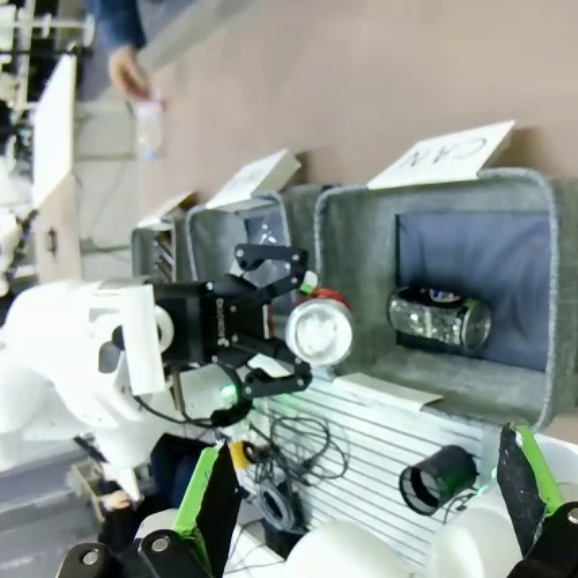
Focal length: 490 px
The estimated width of the silver can at (439,316) is 55 millimetres.
At its longest, the silver can at (439,316) measures roughly 119 millimetres.
The CAN basket at (571,297) sits 367 millimetres from the camera.
From the lens, the red can at (318,331) is about 395 millimetres away.
